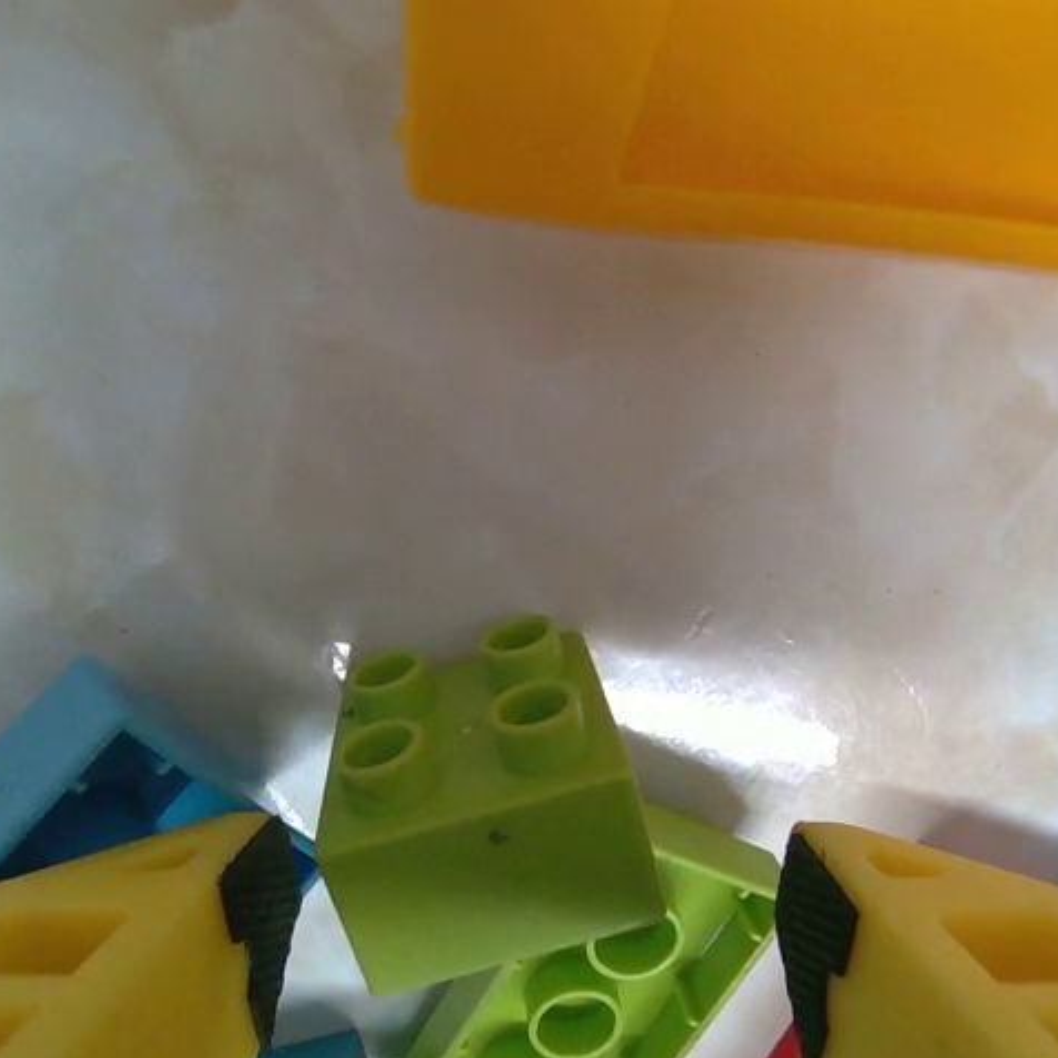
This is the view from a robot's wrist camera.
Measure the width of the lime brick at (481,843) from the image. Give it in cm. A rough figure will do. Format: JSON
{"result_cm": 3}
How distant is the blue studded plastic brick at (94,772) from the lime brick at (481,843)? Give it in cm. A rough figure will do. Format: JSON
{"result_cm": 5}
